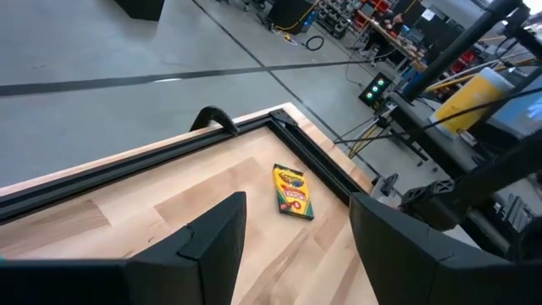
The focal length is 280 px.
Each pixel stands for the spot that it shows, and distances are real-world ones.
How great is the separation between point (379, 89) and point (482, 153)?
10.958 feet

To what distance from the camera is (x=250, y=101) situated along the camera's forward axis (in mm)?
2444

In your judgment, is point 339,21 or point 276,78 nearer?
point 276,78

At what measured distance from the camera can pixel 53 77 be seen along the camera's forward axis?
1.504 metres

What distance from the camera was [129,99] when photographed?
169.1 cm

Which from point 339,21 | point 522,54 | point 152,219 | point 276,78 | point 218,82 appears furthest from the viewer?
point 339,21

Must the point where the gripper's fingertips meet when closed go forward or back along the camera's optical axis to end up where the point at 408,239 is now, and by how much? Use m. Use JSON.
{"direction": "back", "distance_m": 0.042}

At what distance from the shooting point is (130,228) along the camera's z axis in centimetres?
32.4

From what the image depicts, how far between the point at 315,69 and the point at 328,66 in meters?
0.610

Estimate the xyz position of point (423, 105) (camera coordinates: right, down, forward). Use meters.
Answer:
(0.539, -0.178, 0.977)

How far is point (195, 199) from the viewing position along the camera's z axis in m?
0.398

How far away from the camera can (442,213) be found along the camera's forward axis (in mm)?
488

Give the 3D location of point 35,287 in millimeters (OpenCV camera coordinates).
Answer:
(-32, 18, 36)

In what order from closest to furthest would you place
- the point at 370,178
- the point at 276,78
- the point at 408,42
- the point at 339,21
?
1. the point at 370,178
2. the point at 276,78
3. the point at 408,42
4. the point at 339,21

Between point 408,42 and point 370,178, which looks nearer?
point 370,178

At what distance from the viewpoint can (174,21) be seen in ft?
8.922

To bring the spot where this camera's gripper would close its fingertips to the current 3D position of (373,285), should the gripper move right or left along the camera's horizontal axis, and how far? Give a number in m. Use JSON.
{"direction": "right", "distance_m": 0.022}

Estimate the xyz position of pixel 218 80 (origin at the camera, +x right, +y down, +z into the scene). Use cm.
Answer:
(-48.6, -65.9, 240.6)

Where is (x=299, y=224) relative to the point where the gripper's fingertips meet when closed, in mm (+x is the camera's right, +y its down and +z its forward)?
(35, 101, 369)

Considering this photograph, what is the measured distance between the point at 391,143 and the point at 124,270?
375.7 cm

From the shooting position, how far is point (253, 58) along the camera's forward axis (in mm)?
3126

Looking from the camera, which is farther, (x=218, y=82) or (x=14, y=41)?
(x=218, y=82)

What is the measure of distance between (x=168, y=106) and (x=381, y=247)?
193.1 cm

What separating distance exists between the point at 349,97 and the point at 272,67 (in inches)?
54.28

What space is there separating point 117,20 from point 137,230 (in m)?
2.474

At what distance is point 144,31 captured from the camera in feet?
7.574

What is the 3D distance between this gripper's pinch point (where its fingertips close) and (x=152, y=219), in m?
0.292
